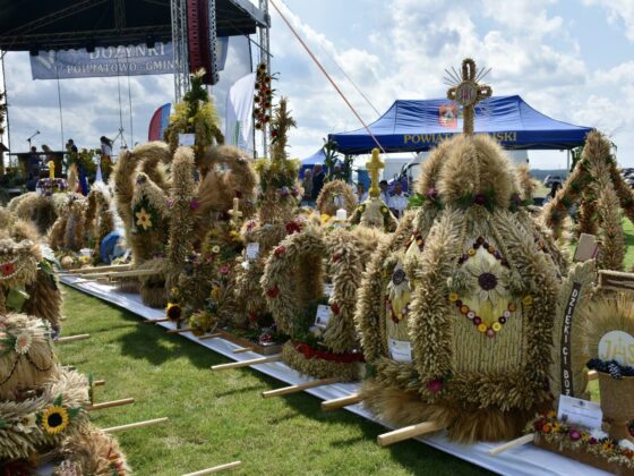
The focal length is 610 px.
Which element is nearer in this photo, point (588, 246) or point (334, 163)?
point (588, 246)

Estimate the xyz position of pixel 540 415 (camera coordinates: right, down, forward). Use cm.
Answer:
(146, 116, 400)

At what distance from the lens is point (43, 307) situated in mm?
4233

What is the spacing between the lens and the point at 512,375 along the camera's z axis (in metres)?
4.07

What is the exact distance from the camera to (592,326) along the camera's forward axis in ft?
12.2

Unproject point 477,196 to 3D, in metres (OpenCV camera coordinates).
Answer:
(1.11, -0.29, 4.24)

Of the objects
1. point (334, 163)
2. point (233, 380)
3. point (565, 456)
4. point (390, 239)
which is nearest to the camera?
point (565, 456)

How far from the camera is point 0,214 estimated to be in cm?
400

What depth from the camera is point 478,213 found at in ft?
14.0

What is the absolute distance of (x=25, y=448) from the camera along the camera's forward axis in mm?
3261

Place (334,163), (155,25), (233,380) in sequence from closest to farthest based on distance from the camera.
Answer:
(233,380)
(334,163)
(155,25)

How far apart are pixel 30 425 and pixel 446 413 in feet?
8.40

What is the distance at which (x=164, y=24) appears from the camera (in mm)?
22672

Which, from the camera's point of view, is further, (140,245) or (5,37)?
(5,37)

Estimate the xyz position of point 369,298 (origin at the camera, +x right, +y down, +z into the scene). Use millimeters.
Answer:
(406, 467, 4720)

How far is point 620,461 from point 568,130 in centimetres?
1338

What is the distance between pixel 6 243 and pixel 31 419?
1.12 meters

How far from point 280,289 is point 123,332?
9.02 ft

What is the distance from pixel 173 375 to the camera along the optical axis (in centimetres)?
593

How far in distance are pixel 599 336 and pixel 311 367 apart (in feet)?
8.45

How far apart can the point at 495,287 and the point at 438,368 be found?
2.18 feet

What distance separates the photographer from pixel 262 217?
22.5 ft

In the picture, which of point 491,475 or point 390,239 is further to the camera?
point 390,239
